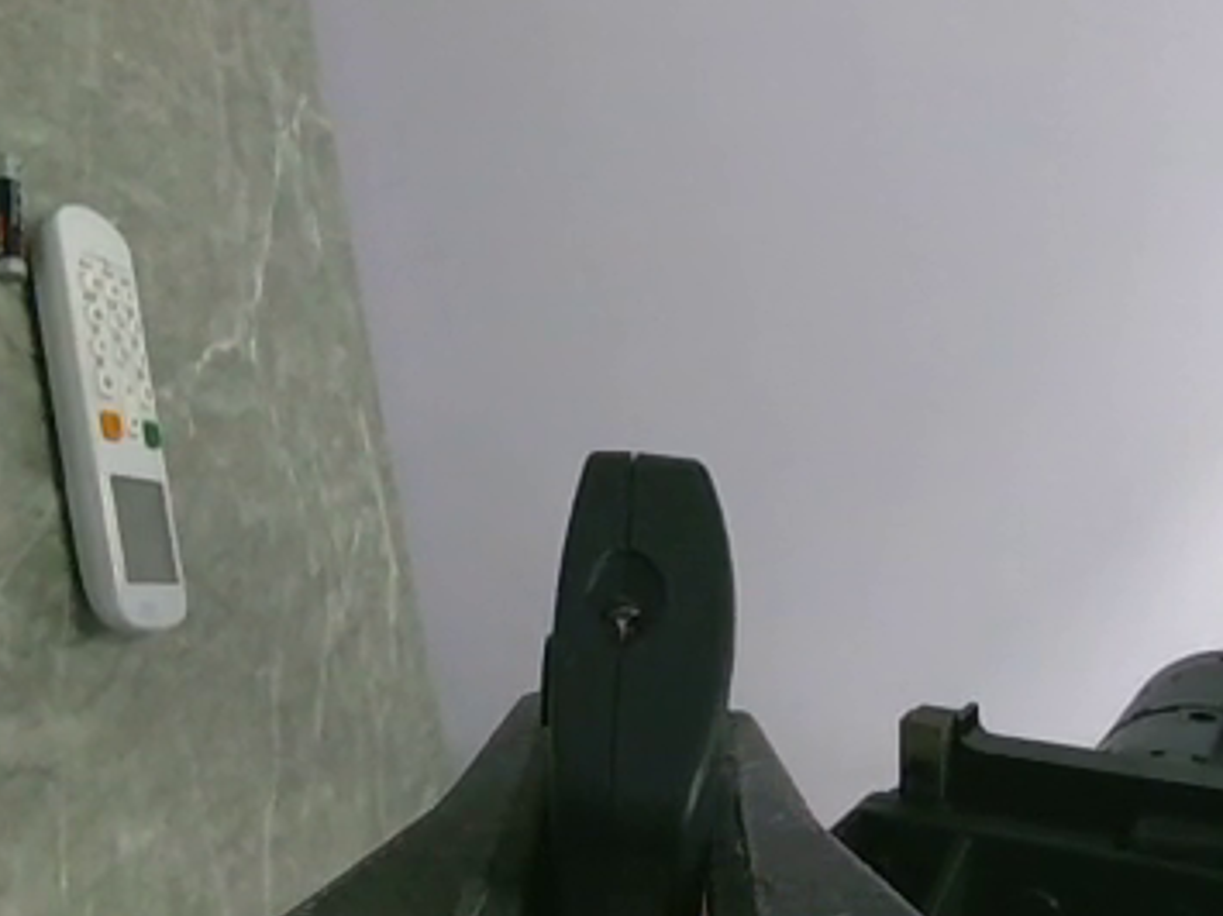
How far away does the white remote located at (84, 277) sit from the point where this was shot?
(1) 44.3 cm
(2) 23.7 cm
(1) 44.3 cm
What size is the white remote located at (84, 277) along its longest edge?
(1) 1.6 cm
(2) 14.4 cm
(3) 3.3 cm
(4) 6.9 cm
(2) 14.4 cm
